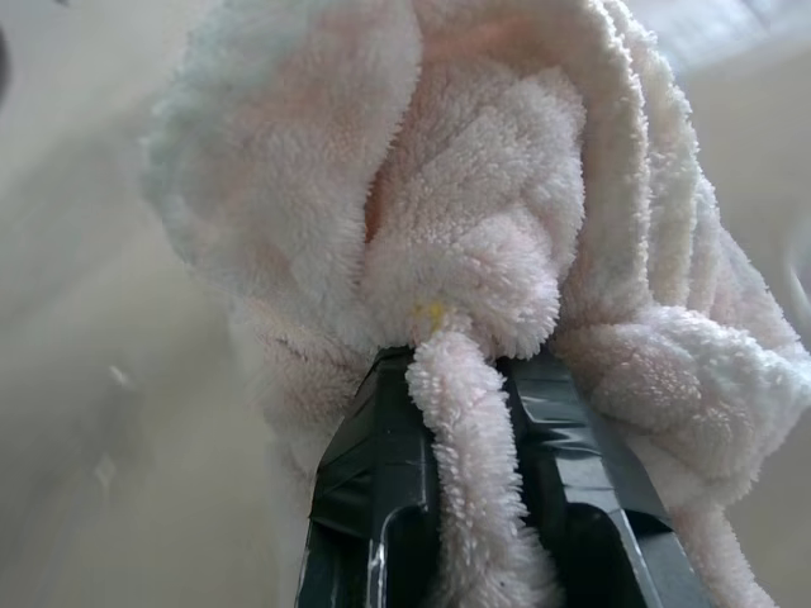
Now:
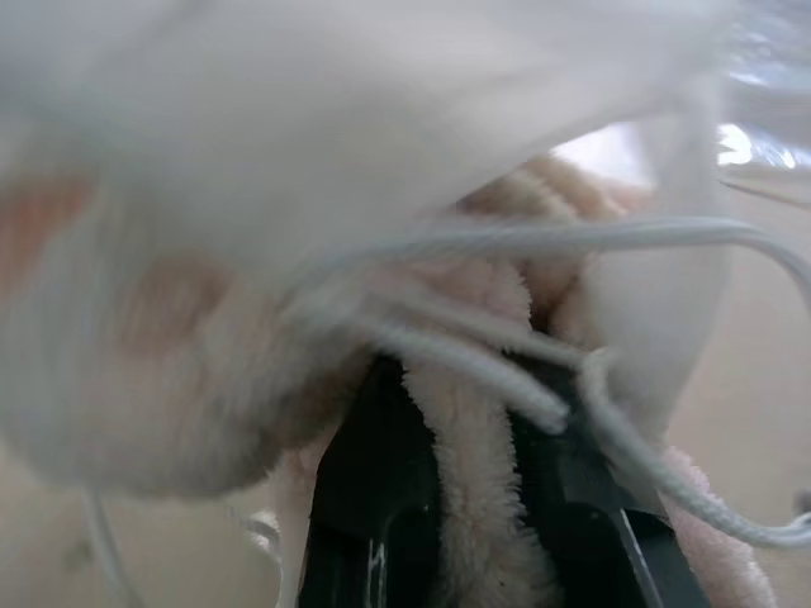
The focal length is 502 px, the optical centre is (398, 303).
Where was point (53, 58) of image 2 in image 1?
out of view
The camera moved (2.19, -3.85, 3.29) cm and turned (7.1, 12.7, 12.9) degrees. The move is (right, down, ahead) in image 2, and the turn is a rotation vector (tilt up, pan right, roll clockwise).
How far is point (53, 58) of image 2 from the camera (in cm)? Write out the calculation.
In image 1: out of view, so can't triangulate
Depth ~ 14.1 cm
